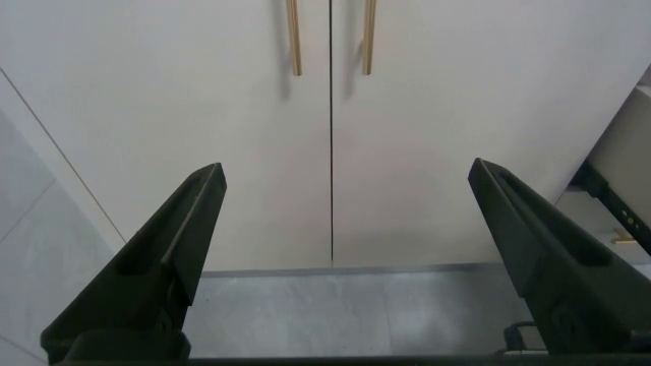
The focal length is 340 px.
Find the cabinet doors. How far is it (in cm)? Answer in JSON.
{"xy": [437, 153], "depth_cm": 44.1}
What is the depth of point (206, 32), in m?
0.333
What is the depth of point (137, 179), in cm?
47.2
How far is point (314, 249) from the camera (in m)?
0.584
